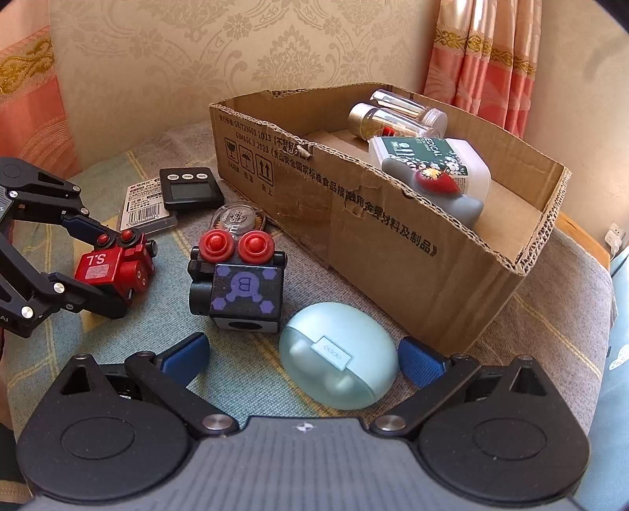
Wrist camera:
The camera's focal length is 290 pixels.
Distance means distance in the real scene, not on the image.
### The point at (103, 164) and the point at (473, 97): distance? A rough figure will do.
877 mm.

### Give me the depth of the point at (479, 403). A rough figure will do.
55 mm.

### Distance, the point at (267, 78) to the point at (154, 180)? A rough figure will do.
311 mm.

